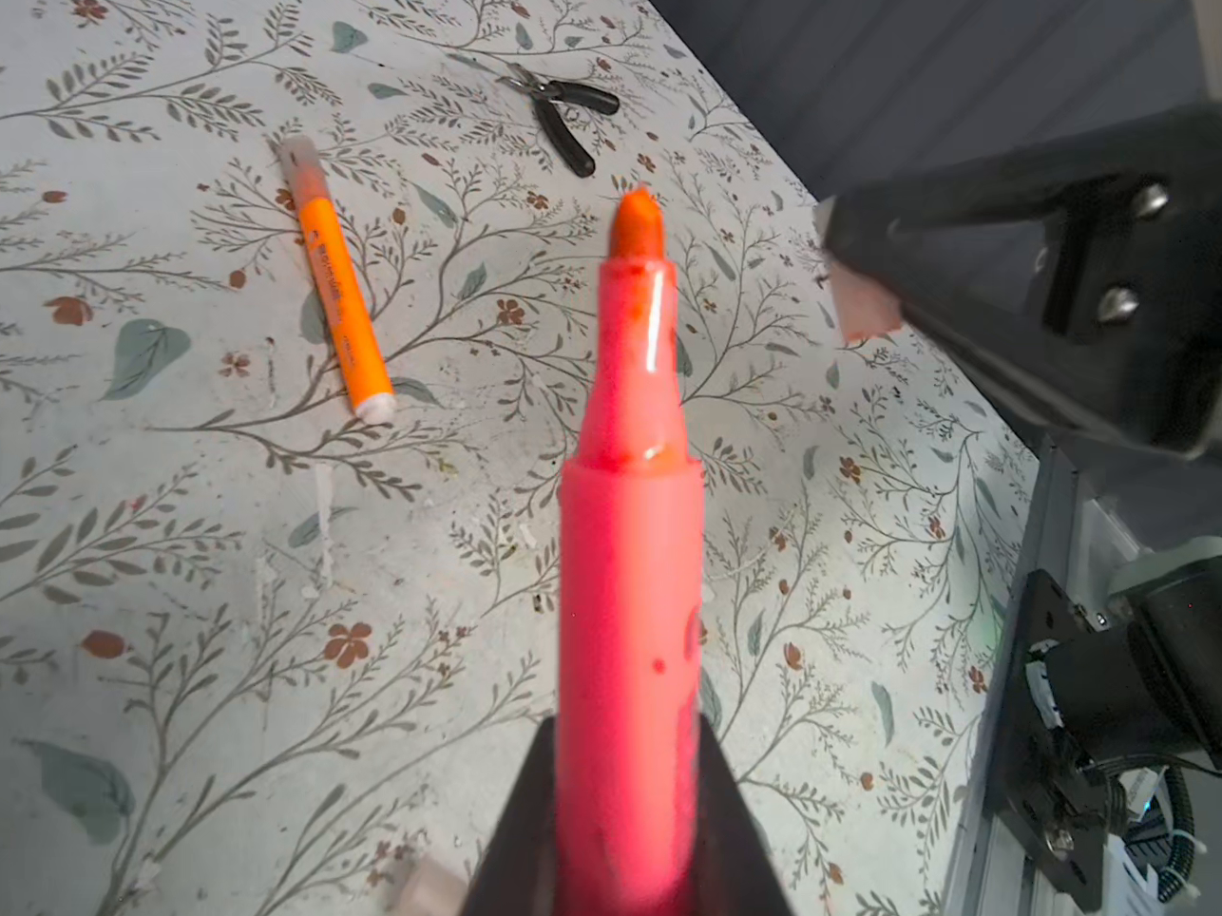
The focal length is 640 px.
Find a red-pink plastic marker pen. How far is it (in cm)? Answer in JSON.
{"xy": [628, 719], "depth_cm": 6.1}
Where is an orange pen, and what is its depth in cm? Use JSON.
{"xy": [336, 283], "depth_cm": 25.7}
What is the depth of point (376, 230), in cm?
29.9
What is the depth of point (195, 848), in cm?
16.2
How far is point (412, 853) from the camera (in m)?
0.18
